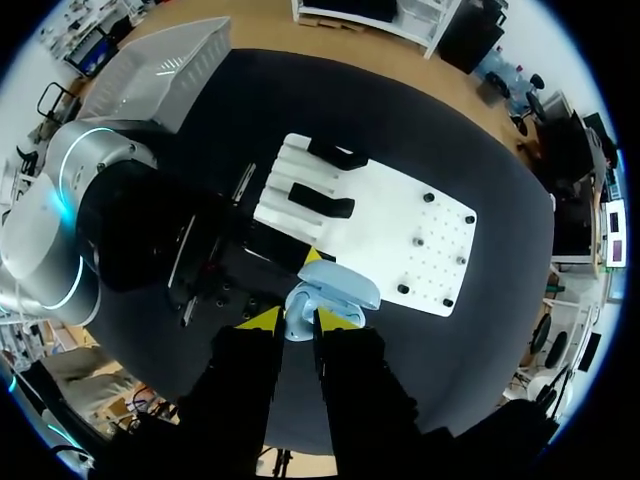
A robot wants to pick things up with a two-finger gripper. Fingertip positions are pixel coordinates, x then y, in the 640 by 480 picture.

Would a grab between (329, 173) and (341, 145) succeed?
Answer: Yes

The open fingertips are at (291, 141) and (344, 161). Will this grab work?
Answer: No

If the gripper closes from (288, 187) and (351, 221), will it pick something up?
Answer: Yes

